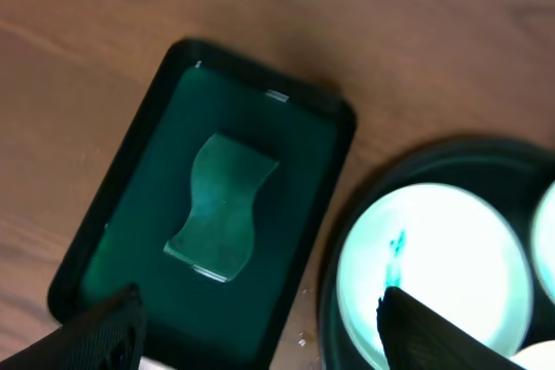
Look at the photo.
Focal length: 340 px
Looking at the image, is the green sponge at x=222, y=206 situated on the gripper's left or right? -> Relative to the end effector, the green sponge at x=222, y=206 falls on the left.
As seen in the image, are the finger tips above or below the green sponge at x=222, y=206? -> The finger tips appear below the green sponge at x=222, y=206 in the image.
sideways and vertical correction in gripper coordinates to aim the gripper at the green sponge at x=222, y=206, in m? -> Aligning the claw with the green sponge at x=222, y=206 in the end effector's frame takes 0.037 m left and 0.078 m down.
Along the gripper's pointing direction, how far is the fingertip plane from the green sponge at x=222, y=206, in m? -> The approach-axis offset between the TCP and the green sponge at x=222, y=206 is 0.193 m.
